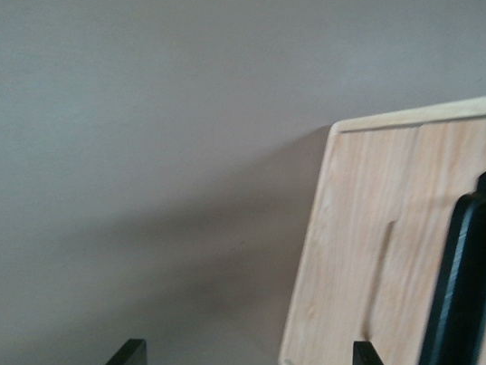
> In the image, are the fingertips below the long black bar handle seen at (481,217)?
Yes.
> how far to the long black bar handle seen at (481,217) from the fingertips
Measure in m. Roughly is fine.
I estimate 0.17 meters.
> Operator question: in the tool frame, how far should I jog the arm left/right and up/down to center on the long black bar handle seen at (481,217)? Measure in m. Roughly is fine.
Go 0.15 meters to the right and 0.04 meters up.
